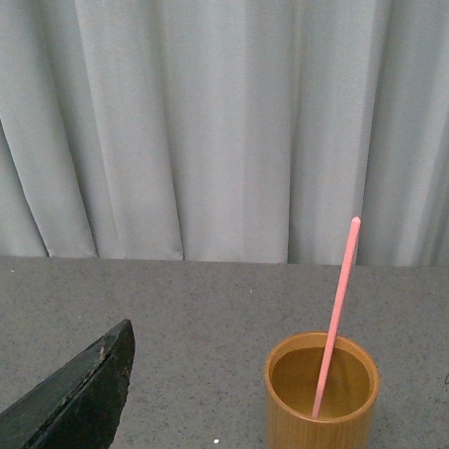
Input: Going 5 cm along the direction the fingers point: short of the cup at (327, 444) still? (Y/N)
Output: Y.
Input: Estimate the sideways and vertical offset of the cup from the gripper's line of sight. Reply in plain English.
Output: About 4.0 cm right and 18.1 cm down.
